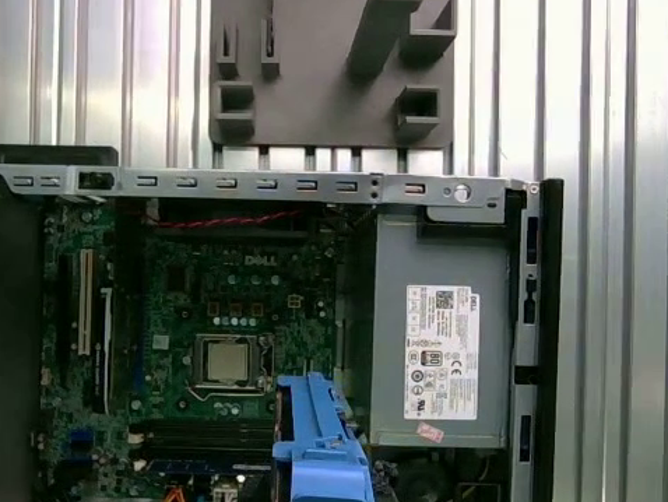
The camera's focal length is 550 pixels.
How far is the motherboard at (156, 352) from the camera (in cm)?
45.6
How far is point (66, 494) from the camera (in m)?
0.41
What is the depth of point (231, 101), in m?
0.45
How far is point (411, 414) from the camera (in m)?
0.32
